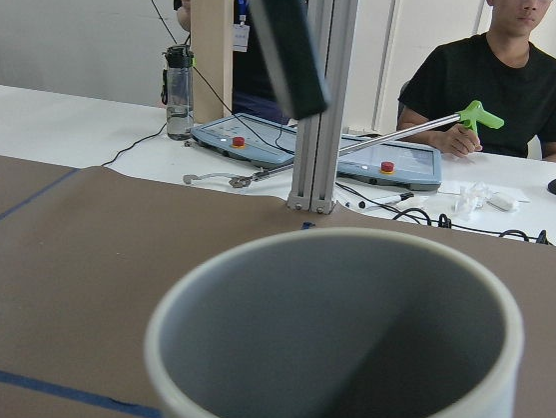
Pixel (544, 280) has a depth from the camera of 58.1 centimeters.
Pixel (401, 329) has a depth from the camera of 14.2 centimeters.
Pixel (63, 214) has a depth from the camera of 64.8 centimeters.
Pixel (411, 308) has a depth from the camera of 13.8 centimeters.
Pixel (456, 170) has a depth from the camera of 115.1 centimeters.
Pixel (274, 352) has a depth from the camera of 14.7 centimeters.
